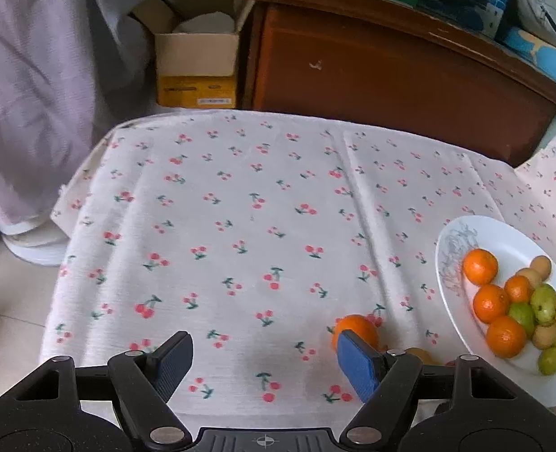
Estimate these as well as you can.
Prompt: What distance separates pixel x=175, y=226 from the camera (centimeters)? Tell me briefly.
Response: Pixel x=175, y=226 sits 24.3 centimeters from the camera.

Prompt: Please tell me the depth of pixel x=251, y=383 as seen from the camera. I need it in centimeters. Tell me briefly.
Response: The distance from the camera to pixel x=251, y=383 is 17.3 centimeters.

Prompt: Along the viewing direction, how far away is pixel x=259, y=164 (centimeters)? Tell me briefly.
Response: Pixel x=259, y=164 sits 31.2 centimeters from the camera.

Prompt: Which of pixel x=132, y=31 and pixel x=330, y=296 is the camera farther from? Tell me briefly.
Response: When pixel x=132, y=31 and pixel x=330, y=296 are compared by camera distance, the farther is pixel x=132, y=31.

